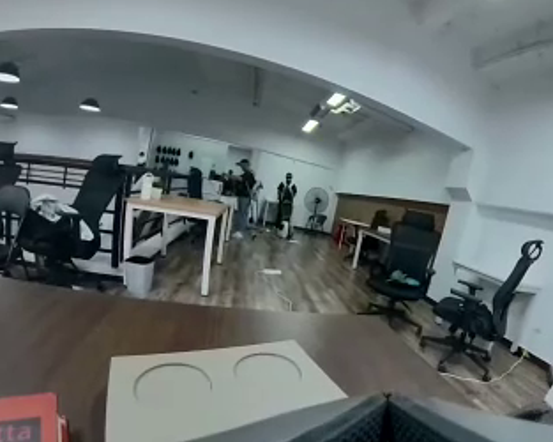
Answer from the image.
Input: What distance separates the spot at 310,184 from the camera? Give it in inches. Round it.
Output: 226
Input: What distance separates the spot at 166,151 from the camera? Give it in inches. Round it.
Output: 227
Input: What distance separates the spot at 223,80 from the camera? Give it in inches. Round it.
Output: 212
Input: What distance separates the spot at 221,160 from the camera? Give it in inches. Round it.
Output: 232
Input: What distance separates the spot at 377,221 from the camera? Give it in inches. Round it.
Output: 183
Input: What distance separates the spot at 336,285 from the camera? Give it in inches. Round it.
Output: 124
